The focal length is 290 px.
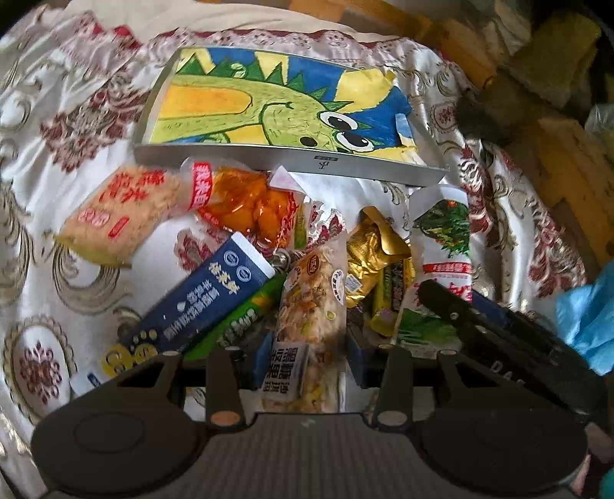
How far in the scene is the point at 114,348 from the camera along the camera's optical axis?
0.15 m

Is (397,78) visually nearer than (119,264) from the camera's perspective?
No

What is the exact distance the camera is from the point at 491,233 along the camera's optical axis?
33.8 centimetres

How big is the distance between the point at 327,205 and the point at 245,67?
0.28 m

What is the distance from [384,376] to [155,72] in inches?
17.26

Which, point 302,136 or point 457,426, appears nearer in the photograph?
point 457,426

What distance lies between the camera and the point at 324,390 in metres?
0.12

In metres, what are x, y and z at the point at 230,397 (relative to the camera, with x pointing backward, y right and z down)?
(-0.067, -0.021, 0.034)

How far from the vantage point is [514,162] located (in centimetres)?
36.0

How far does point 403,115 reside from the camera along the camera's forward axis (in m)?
0.37

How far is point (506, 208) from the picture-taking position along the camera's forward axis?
12.34 inches

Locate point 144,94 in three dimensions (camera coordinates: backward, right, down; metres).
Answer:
(-0.261, -0.206, -0.214)

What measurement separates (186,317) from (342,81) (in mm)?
429

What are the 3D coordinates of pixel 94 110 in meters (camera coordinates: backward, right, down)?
(-0.225, -0.254, -0.184)

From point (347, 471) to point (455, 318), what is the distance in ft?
0.44

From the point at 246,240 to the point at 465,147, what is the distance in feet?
1.16

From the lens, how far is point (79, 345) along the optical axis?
14.0 cm

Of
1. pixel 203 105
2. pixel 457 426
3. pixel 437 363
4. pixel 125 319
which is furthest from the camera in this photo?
pixel 203 105

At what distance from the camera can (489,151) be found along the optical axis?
14.19 inches

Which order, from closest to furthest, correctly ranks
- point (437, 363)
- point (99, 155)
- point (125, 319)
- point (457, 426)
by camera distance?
point (457, 426)
point (437, 363)
point (125, 319)
point (99, 155)

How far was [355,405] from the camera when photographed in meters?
0.20

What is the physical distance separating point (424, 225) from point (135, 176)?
0.24 metres

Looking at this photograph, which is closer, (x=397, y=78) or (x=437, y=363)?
(x=437, y=363)
